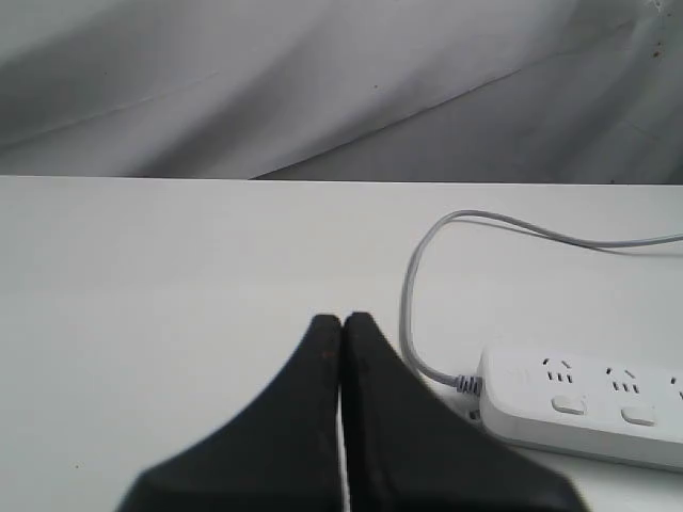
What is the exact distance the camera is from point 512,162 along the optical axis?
106.9 centimetres

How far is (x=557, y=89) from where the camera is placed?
3.293 ft

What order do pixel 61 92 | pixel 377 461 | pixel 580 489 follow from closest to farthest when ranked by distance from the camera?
pixel 377 461 < pixel 580 489 < pixel 61 92

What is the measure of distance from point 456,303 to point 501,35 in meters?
0.651

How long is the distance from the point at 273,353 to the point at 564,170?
893 millimetres

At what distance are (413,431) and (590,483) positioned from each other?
0.302 meters

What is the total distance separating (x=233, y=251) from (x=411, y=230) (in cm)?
19.8

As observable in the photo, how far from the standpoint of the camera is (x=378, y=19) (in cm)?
89.3

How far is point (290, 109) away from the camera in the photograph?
0.948 m

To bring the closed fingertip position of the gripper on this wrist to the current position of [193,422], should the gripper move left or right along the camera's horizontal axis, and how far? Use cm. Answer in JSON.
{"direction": "left", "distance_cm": 9.6}

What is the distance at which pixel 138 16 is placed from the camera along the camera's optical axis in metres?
0.833

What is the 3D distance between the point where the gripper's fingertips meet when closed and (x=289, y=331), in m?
0.313

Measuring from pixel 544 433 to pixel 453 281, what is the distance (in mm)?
194

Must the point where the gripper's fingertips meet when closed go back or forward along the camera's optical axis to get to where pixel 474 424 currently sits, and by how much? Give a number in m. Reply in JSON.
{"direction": "forward", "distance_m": 0.219}

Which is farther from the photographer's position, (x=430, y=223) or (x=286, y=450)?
(x=430, y=223)

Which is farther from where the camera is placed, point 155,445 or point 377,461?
point 155,445

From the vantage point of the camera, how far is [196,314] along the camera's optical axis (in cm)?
44.2

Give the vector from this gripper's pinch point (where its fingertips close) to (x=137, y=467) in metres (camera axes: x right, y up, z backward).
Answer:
(-0.121, -0.107, -0.192)

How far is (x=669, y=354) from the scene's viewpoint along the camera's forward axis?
1.373 feet

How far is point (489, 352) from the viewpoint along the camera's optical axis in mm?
354

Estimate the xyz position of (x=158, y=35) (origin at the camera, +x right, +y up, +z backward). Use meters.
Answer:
(-0.291, 0.316, -0.852)

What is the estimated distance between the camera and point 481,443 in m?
0.067

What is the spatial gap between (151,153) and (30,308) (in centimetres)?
54.9

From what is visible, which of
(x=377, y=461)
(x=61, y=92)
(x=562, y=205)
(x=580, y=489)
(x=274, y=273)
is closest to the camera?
(x=377, y=461)

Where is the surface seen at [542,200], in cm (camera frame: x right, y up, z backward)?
(26.3, 4.2, -68.5)

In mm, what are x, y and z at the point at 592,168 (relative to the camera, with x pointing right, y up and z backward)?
(527, 134, -1103)

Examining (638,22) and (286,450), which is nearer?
(286,450)
